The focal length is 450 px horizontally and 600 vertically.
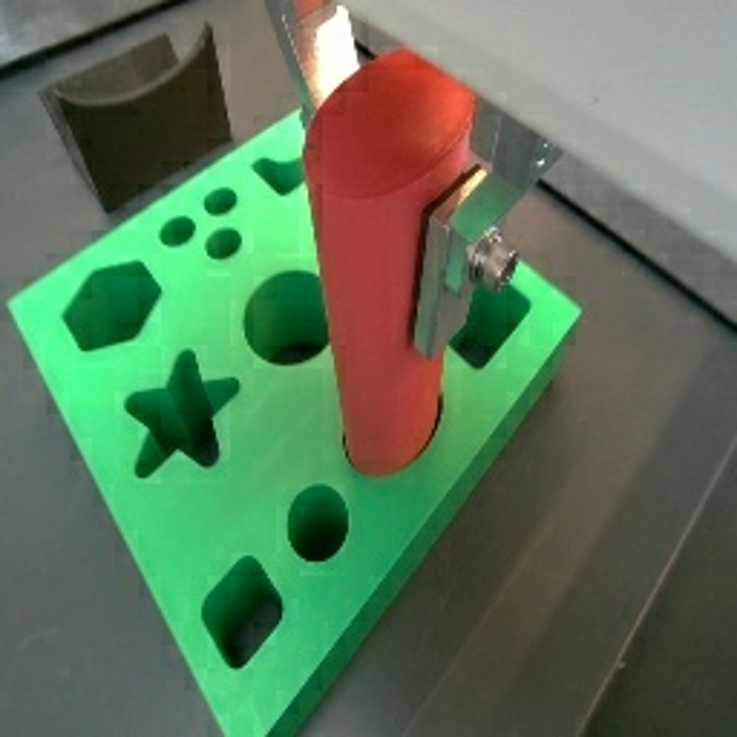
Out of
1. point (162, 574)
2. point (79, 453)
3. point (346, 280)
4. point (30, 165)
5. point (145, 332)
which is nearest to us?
point (346, 280)

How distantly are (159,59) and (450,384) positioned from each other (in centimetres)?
37.2

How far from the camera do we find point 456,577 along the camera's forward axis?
0.23 m

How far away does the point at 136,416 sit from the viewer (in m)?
0.23

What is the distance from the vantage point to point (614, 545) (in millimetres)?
239

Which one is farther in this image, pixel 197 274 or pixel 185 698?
pixel 197 274

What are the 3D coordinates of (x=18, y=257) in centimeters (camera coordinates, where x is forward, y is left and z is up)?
(34.2, 26.2, 6.6)

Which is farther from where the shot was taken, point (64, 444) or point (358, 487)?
point (64, 444)

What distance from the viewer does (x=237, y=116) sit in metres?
0.43

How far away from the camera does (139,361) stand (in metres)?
0.23

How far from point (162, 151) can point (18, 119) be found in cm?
18.2

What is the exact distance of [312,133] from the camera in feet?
0.41

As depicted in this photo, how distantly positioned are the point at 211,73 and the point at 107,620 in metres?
0.31

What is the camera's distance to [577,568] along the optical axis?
0.769 feet

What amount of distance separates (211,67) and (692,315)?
387 mm

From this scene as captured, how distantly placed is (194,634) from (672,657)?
206 millimetres

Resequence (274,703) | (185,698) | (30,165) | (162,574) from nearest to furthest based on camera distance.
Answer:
(274,703) → (162,574) → (185,698) → (30,165)

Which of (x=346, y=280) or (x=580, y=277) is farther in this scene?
(x=580, y=277)

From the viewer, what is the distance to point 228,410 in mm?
221

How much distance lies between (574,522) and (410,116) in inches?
7.73

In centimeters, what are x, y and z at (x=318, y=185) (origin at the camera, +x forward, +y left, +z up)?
(12.1, 1.1, 3.8)

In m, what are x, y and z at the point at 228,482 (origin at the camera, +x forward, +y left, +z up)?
(0.205, 0.060, -0.038)

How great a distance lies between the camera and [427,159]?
12.1cm
